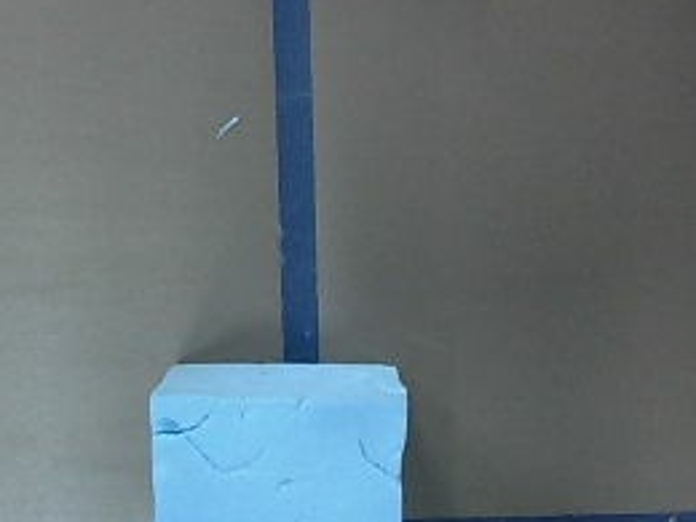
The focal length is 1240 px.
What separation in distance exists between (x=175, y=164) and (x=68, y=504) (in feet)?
0.324

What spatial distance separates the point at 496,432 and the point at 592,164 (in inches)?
3.04

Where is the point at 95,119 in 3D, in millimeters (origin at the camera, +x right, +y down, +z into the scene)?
(-68, -38, 334)

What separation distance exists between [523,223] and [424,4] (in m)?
0.064

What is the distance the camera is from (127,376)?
33.8 cm

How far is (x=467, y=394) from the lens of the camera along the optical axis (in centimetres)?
34.1

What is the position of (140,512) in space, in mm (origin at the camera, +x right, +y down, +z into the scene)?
(-58, 70, 341)

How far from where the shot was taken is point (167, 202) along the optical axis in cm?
33.6

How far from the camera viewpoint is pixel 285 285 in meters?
0.338

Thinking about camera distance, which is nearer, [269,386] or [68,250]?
[269,386]

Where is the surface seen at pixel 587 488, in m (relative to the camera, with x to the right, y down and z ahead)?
(0.066, 0.063, 0.344)

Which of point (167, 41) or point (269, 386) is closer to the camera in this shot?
point (269, 386)

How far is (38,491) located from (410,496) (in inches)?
4.06

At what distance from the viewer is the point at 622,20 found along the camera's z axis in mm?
337

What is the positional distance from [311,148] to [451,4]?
0.174 ft

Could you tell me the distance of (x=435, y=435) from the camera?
342 millimetres

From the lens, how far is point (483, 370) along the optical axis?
34.1 cm

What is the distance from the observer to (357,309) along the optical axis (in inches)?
13.35

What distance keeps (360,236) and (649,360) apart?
3.39 inches

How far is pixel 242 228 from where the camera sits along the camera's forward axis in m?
0.337
